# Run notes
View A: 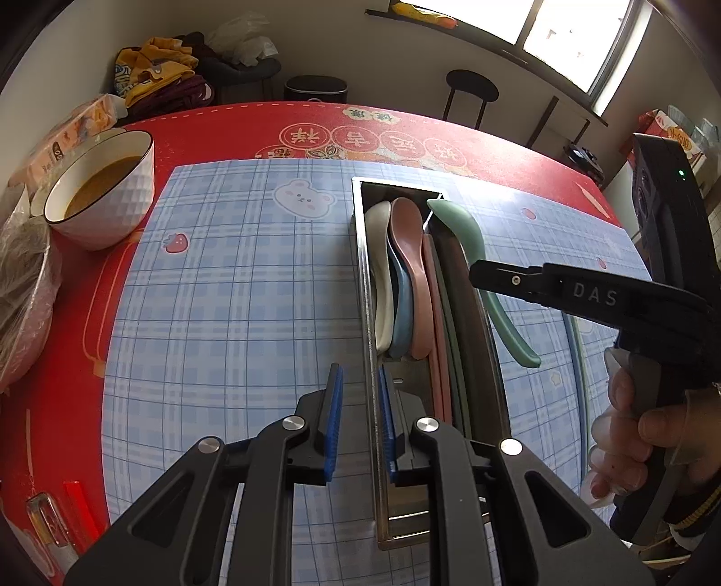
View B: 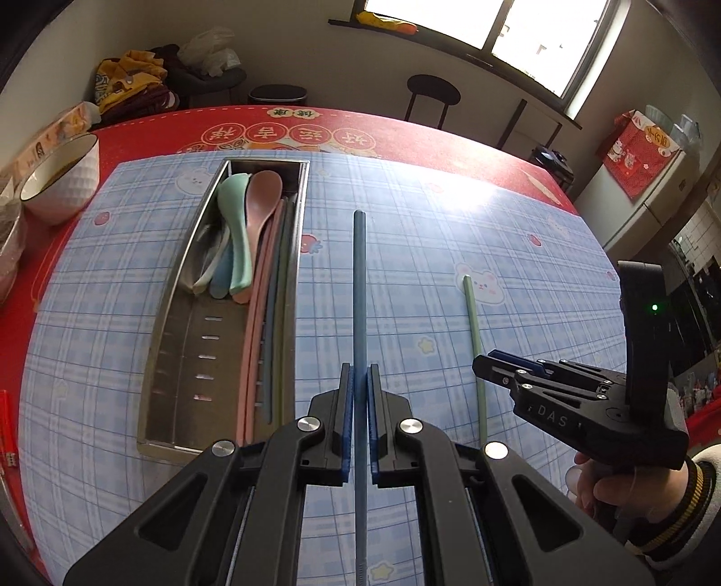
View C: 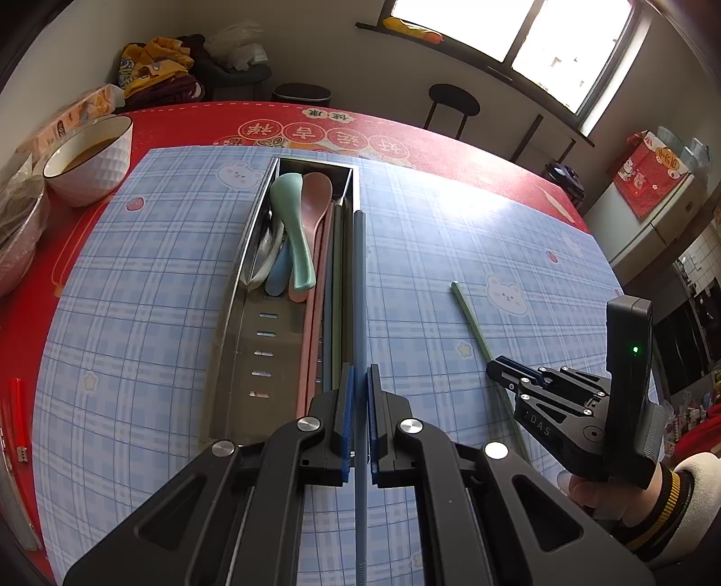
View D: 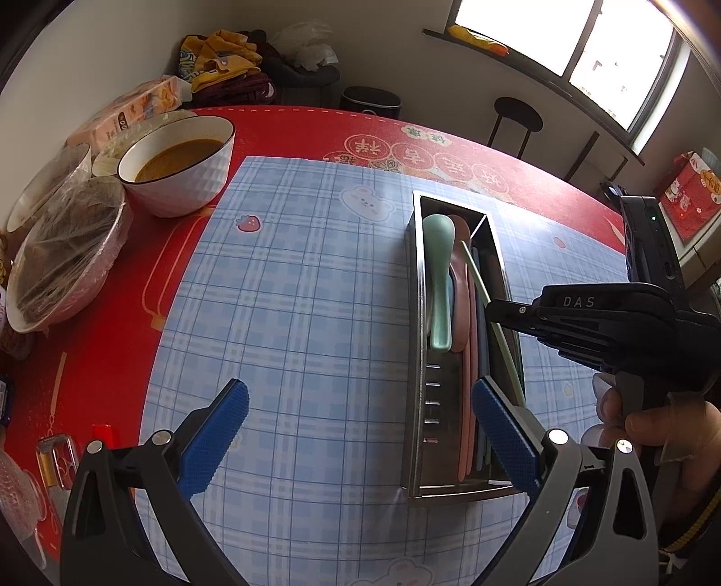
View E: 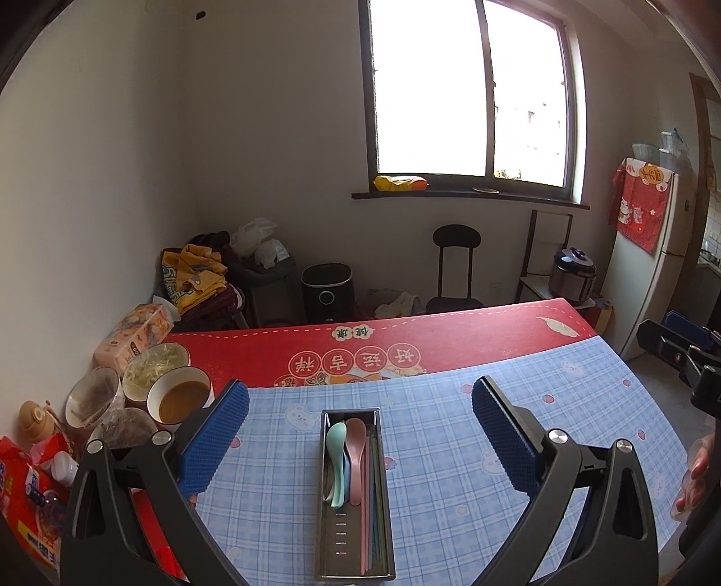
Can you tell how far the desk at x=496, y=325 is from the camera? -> 663 millimeters
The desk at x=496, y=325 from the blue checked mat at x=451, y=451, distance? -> 391 millimeters
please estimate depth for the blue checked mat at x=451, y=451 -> 388 millimeters
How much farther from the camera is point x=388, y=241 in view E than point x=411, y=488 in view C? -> 1172 millimeters
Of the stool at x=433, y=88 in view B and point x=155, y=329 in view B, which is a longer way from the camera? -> the stool at x=433, y=88 in view B
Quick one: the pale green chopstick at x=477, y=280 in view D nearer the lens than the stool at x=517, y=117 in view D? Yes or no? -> yes
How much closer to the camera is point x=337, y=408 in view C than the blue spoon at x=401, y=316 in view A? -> 119 millimeters
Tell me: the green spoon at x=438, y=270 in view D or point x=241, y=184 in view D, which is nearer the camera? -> the green spoon at x=438, y=270 in view D
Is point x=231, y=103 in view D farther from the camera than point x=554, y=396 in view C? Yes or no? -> yes
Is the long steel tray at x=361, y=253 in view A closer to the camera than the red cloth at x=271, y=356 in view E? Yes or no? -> yes
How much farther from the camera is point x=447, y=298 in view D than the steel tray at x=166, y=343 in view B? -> 81 millimeters
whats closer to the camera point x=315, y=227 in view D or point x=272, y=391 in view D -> point x=272, y=391 in view D
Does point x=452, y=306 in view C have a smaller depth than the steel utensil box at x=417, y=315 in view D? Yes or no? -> no
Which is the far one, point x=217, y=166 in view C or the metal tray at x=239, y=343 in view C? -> point x=217, y=166 in view C
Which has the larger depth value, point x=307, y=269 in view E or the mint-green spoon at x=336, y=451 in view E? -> point x=307, y=269 in view E
